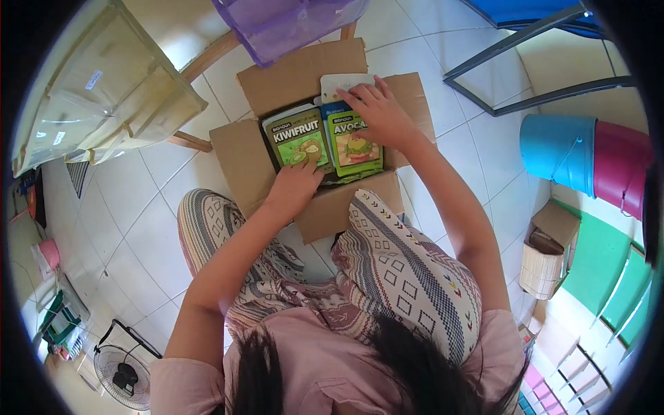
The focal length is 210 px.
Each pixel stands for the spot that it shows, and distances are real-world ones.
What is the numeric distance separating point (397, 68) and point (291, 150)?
371 millimetres

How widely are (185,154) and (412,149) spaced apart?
0.560 metres

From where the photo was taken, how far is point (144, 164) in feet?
1.419

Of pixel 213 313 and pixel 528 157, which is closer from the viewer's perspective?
pixel 213 313

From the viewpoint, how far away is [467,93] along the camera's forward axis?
19.43 inches

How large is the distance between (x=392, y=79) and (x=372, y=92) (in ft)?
0.245

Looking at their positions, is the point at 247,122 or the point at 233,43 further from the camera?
the point at 247,122

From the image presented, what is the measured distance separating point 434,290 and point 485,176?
623mm

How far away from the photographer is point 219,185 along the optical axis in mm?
492

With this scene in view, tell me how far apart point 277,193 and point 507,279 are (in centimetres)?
116.6

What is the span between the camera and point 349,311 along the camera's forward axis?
26.2 centimetres

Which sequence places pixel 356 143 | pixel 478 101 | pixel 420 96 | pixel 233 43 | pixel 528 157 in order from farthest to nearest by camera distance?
pixel 528 157 → pixel 478 101 → pixel 356 143 → pixel 420 96 → pixel 233 43

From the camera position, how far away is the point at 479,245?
26.0 centimetres

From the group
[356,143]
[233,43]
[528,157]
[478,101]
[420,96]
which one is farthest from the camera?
[528,157]

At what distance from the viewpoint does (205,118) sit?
43.3 cm

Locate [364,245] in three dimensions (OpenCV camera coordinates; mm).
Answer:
(58, 59, 398)

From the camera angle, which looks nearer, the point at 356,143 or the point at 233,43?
the point at 233,43

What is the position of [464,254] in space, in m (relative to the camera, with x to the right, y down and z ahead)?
(0.206, 0.062, 0.286)

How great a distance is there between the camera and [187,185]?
0.490 m

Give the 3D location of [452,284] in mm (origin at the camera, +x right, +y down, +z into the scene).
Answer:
(120, 70, 181)

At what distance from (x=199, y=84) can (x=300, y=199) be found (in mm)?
440

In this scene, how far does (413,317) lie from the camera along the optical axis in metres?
0.176

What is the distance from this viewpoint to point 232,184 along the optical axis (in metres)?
0.348
